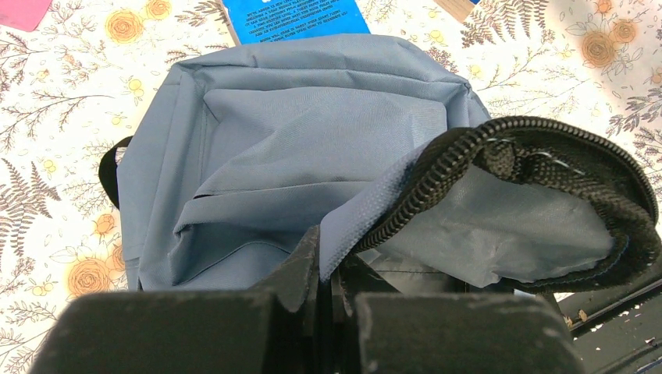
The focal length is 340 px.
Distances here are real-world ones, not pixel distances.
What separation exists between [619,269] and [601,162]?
1.88 inches

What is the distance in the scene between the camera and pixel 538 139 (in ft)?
0.30

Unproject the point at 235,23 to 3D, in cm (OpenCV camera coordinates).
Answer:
(-9.8, -16.9, 33.7)

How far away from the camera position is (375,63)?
288 mm

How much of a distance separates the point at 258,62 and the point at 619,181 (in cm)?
26.9

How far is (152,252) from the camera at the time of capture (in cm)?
25.0

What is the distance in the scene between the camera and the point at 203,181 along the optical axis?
0.29 metres

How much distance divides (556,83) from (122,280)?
51.5 cm

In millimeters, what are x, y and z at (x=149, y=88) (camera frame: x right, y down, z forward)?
(-193, -108, 350)

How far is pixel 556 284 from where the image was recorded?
5.33 inches

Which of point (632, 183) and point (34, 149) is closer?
point (632, 183)

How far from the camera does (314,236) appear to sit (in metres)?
0.12

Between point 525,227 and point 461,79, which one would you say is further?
point 461,79

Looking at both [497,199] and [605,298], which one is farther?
[605,298]

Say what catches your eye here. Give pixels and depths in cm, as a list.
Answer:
- black zipper [438,168]: 8.4 cm

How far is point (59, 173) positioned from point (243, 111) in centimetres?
21.5

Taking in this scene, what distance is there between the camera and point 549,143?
9.3 centimetres

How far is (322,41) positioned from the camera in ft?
0.94
